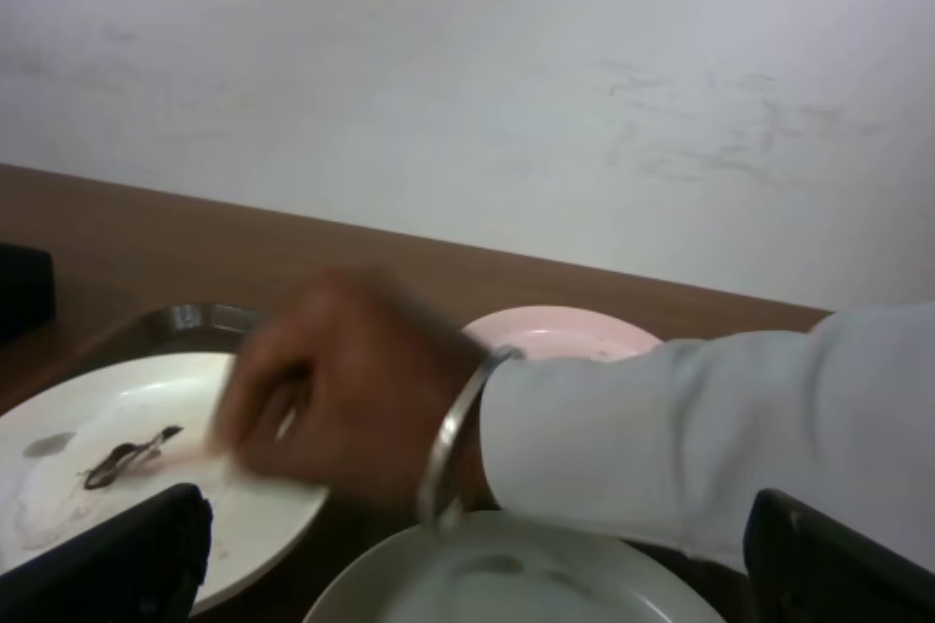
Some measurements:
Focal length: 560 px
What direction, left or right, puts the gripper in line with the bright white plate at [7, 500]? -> Left.
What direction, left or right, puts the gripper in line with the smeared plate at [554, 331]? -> Right.
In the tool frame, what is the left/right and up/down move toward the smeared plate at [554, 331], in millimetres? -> 59 millimetres right, 122 millimetres down.
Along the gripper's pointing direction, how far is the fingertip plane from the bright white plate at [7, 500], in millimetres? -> 140 millimetres.
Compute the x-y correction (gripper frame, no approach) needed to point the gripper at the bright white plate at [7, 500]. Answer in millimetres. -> 234 millimetres left, 132 millimetres down.
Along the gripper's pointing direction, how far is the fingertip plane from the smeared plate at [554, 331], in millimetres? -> 312 millimetres.
